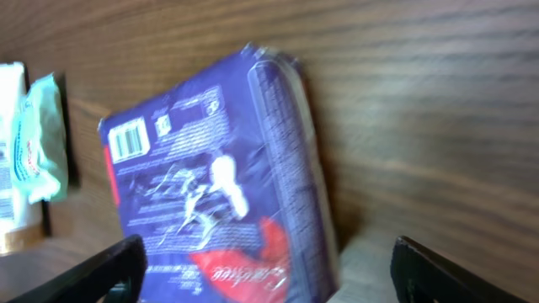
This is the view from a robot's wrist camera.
- One statement says the pale green packet @ 38,131 is right of the image centre; another says it is left. Which should be rejected, the first or the second?
= the first
- If the pale green packet @ 38,131 were dragged vertically to the bottom of the photo, would the bottom-left quarter contain it?
= yes
